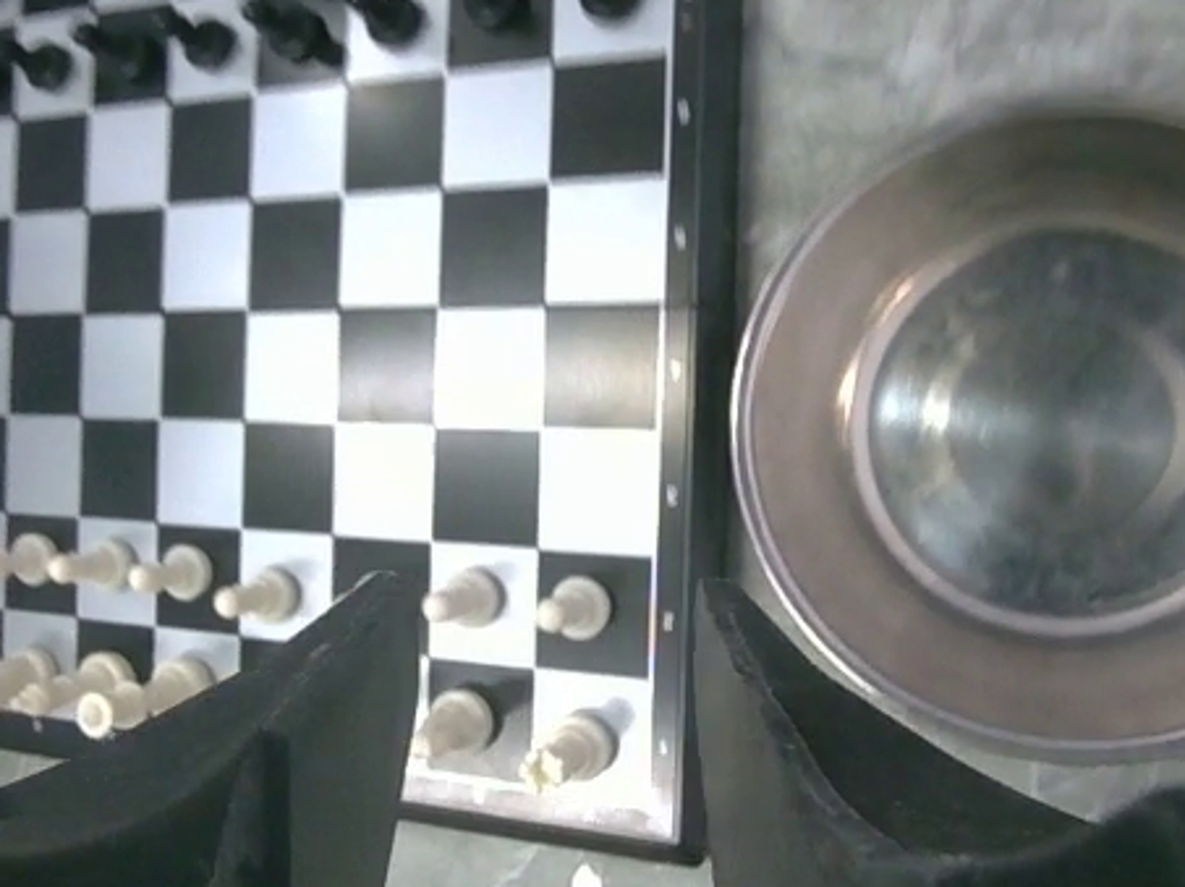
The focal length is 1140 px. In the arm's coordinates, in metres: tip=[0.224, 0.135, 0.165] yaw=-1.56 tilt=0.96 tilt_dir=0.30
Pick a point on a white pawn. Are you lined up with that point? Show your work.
White pawn: at (576, 608)
Where the gripper would land, going straight down: (764, 555)
Gap right in the picture ≈ -0.050 m
Gap up in the picture ≈ -0.014 m
Picture right, in the arm's axes = (cos(yaw), sin(yaw)) = (cos(-1.56), sin(-1.56)) = (0.011, -1.000)
Picture up, in the arm's axes = (-sin(yaw), cos(yaw)) = (1.000, 0.011)
Move = gap right × picture right + gap up × picture up = -0.050 × (0.011, -1.000) + (-0.014) × (1.000, 0.011) = (-0.015, 0.050) m
Goal = tip + move = (0.224, 0.135) + (-0.015, 0.050) = (0.209, 0.185) m
Length of the move = √((-0.015)² + 0.050²) = 0.052 m
Lined up (within 0.02 m)? 0.052 ≥ 0.02, so no
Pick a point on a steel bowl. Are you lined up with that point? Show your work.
Steel bowl: at (1099, 378)
Where the gripper would land, going straight down: (764, 555)
Gap right in the picture ≈ 0.071 m
Gap up in the picture ≈ 0.041 m
Picture right, in the arm's axes = (cos(yaw), sin(yaw)) = (cos(-1.56), sin(-1.56)) = (0.011, -1.000)
Picture up, in the arm's axes = (-sin(yaw), cos(yaw)) = (1.000, 0.011)
Move = gap right × picture right + gap up × picture up = 0.071 × (0.011, -1.000) + 0.041 × (1.000, 0.011) = (0.042, -0.071) m
Goal = tip + move = (0.224, 0.135) + (0.042, -0.071) = (0.266, 0.064) m
Length of the move = √(0.042² + (-0.071)²) = 0.082 m
Lined up (within 0.02 m)? 0.082 ≥ 0.02, so no
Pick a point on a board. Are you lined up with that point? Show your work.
Board: at (330, 294)
Where the gripper would land, going straight down: (764, 555)
Gap right in the picture ≈ -0.128 m
Gap up in the picture ≈ 0.071 m
Picture right, in the arm's axes = (cos(yaw), sin(yaw)) = (cos(-1.56), sin(-1.56)) = (0.011, -1.000)
Picture up, in the arm's axes = (-sin(yaw), cos(yaw)) = (1.000, 0.011)
Move = gap right × picture right + gap up × picture up = -0.128 × (0.011, -1.000) + 0.071 × (1.000, 0.011) = (0.070, 0.129) m
Goal = tip + move = (0.224, 0.135) + (0.070, 0.129) = (0.294, 0.264) m
Length of the move = √(0.070² + 0.129²) = 0.147 m
Lined up (within 0.02 m)? 0.147 ≥ 0.02, so no
